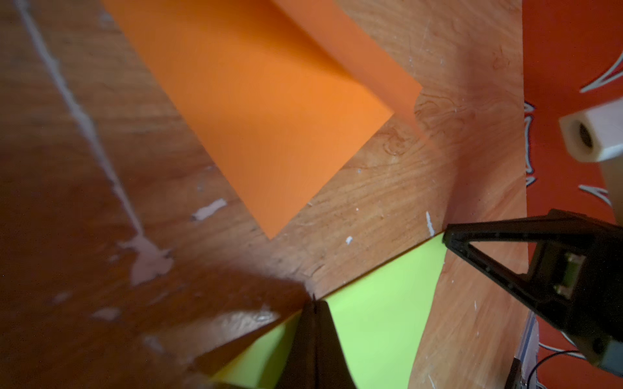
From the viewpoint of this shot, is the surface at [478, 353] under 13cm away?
Nope
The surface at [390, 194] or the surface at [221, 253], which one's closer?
The surface at [221, 253]
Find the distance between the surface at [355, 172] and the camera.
11.4cm
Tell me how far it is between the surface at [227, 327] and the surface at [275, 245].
3.0cm
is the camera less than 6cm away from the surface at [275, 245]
Nope
